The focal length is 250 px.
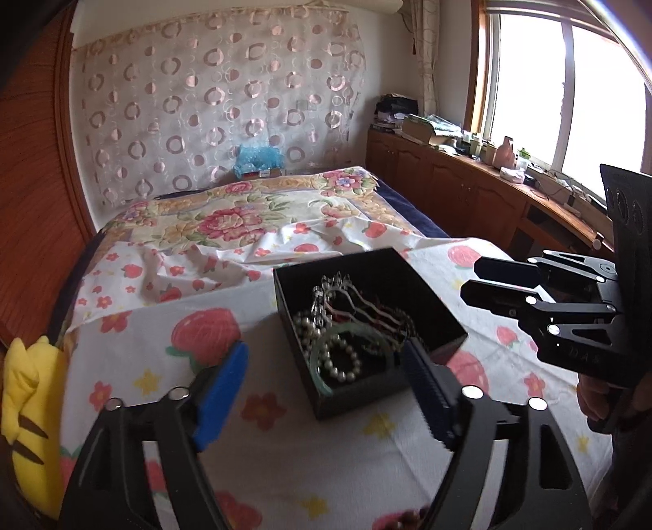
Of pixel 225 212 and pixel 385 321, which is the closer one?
pixel 385 321

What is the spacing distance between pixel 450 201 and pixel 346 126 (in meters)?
1.106

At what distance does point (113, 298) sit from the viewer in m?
0.525

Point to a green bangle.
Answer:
(319, 383)

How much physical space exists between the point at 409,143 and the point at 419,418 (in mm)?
1878

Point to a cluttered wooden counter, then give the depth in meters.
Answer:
(501, 184), 1.031 meters

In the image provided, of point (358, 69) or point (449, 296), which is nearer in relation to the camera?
point (449, 296)

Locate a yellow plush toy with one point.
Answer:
[29, 412]

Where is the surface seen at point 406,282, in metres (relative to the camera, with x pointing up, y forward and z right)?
(-0.005, 0.242, 0.081)

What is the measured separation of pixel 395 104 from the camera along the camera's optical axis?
5.441ft

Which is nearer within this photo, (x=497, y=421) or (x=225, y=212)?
(x=497, y=421)

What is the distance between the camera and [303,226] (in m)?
0.935

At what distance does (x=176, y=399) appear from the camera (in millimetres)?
63

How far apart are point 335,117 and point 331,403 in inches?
84.20

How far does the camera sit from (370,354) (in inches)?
8.51

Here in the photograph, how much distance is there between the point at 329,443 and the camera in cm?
16.1

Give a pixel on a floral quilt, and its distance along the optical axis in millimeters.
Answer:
[228, 220], 971 millimeters

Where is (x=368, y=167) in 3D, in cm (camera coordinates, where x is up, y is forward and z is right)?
(102.4, 216.9, 39.6)

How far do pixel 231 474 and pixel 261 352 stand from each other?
0.383 feet

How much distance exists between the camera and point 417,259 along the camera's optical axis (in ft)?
1.131

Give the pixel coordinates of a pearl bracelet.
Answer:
(344, 359)

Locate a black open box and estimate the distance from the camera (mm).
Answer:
[438, 312], 204 mm

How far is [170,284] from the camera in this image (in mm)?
604
